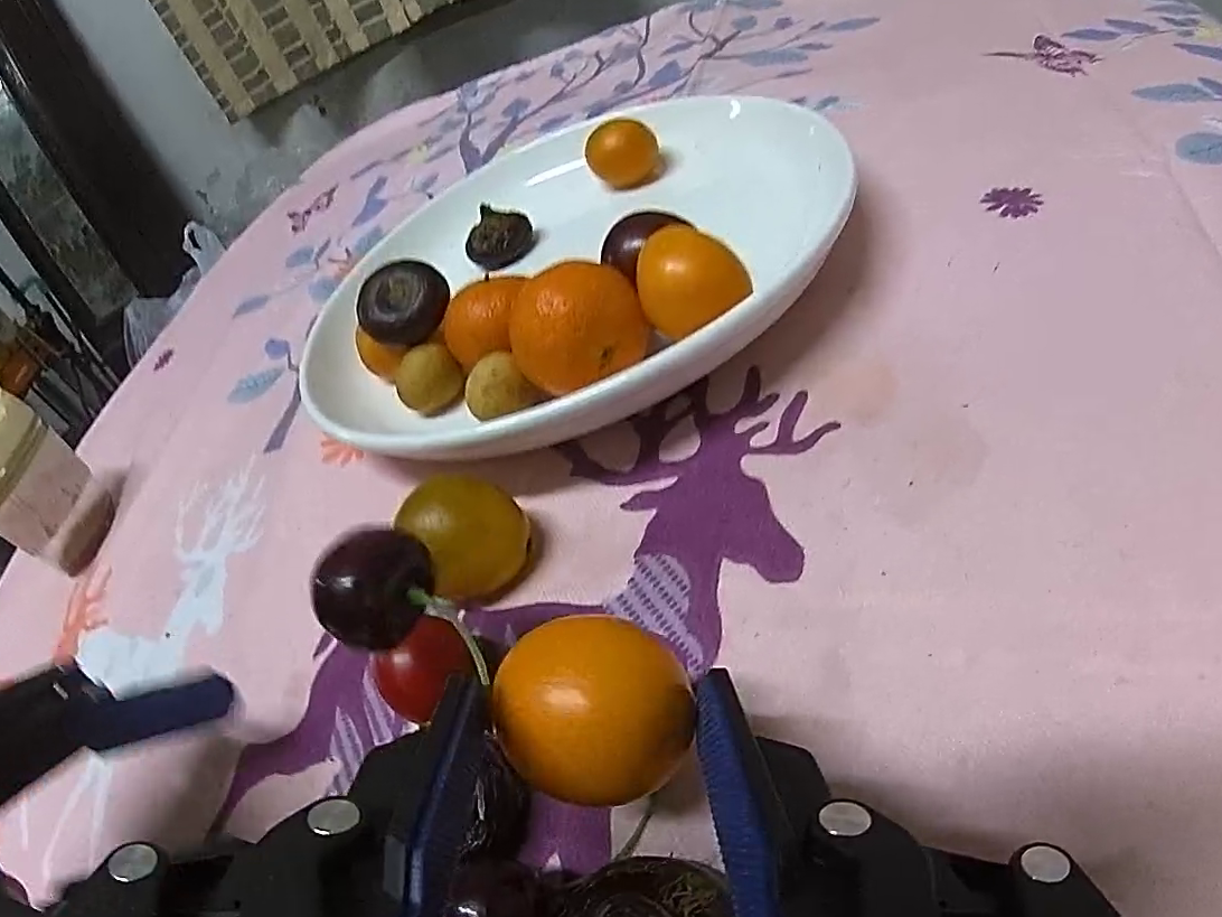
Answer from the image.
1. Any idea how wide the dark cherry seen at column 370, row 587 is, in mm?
The dark cherry seen at column 370, row 587: about 27 mm.
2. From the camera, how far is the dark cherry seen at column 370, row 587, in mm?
The dark cherry seen at column 370, row 587 sits about 145 mm away.
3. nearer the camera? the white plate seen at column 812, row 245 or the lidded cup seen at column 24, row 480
That would be the white plate.
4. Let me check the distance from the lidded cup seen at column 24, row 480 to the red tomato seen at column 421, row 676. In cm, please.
Estimated: 34.6 cm.
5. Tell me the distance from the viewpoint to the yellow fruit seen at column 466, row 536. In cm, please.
19.3 cm.
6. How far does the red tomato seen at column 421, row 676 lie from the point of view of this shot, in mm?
174 mm.
